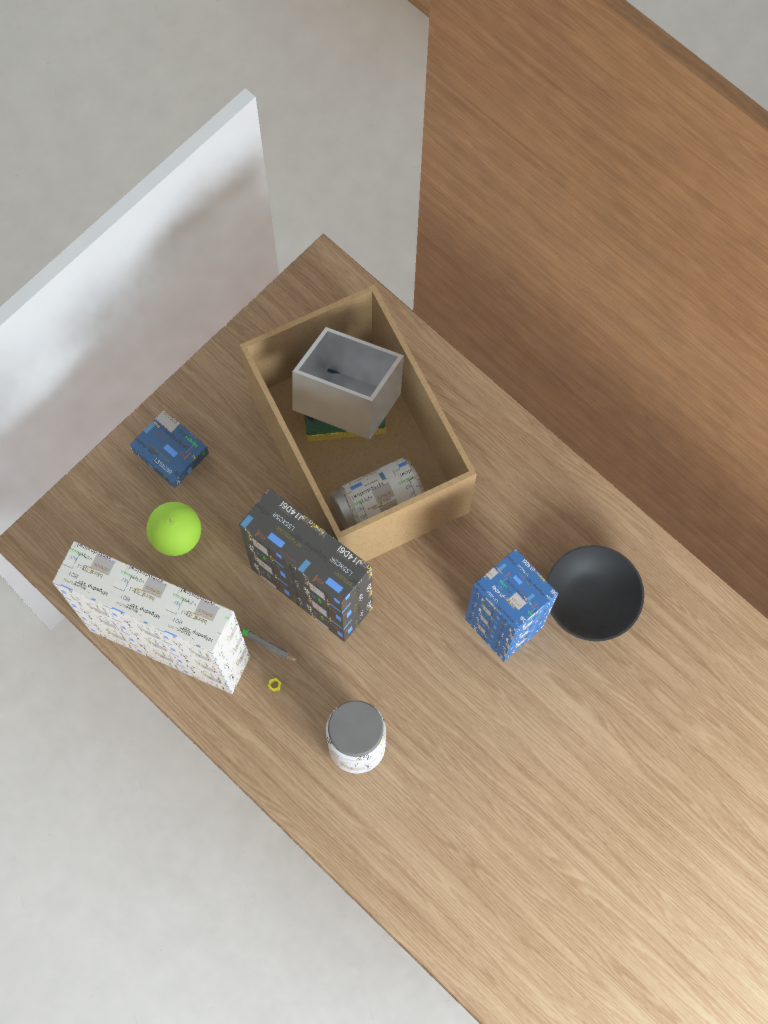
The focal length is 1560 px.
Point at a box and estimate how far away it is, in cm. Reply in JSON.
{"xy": [153, 617], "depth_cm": 186.7}
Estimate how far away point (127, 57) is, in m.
3.436
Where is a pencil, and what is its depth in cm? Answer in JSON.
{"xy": [268, 645], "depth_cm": 211.9}
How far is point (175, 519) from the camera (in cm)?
211.0
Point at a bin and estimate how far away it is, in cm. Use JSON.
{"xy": [348, 388], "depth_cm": 210.5}
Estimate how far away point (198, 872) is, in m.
2.915
